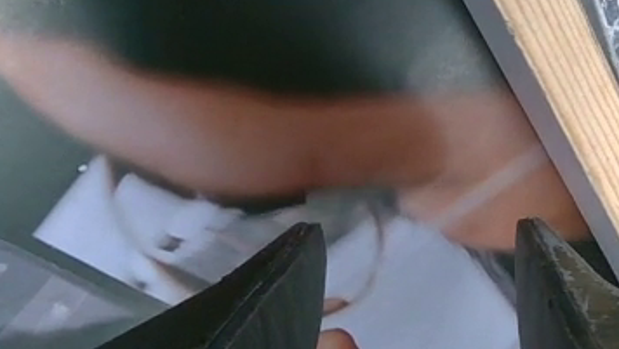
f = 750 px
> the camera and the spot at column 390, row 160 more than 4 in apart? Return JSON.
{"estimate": true}
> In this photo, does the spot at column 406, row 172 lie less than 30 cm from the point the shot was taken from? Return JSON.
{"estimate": true}
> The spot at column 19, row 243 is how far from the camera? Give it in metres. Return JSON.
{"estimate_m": 0.160}
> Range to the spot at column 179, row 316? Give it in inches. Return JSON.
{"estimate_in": 3.9}
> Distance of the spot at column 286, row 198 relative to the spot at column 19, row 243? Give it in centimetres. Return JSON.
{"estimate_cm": 5.1}
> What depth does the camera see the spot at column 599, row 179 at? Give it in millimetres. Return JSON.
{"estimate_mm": 153}
